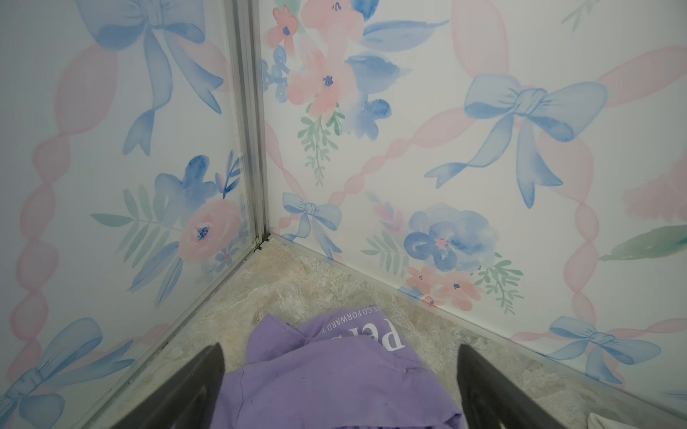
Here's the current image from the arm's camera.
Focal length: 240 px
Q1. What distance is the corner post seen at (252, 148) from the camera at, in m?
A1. The depth is 0.454 m.

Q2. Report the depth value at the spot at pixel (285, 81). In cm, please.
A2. Somewhere near 39.6 cm.

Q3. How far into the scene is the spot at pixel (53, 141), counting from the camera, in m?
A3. Around 0.221 m.

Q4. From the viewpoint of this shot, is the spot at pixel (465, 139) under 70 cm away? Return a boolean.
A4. true

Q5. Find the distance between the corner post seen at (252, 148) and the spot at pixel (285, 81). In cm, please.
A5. 12.9 cm or so.

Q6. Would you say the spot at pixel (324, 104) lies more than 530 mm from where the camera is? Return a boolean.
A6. false

